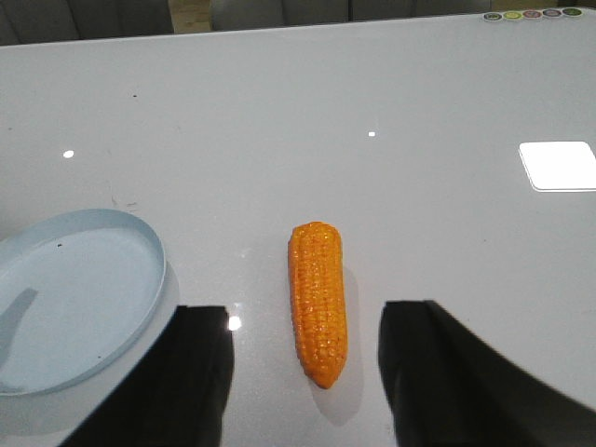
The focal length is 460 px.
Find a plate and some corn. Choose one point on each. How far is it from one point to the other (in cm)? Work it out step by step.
Plate: pixel (84, 272), depth ≈ 42.9 cm
Corn: pixel (315, 242), depth ≈ 37.2 cm
Gap across the image ≈ 21.4 cm
Depth gap = 42.9 - 37.2 = 5.7 cm
Straight-line distance = sqrt(gap across the image^2 + depth gap^2) = sqrt(21.4^2 + 5.7^2) = 22.1 cm
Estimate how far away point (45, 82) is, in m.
0.693
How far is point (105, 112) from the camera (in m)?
0.619
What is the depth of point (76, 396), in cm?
34.7
